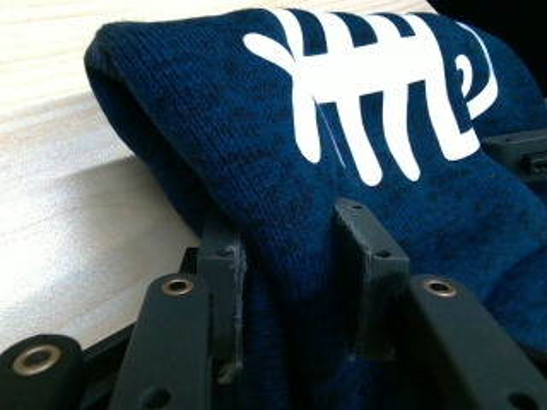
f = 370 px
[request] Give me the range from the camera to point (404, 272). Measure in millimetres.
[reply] 75 millimetres
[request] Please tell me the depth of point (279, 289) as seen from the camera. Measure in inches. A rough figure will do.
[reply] 3 inches
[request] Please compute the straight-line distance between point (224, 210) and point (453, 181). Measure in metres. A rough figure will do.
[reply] 0.11 metres
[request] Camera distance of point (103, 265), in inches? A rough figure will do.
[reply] 4 inches
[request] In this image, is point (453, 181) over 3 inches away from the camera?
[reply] yes
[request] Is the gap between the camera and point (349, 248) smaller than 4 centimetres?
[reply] no
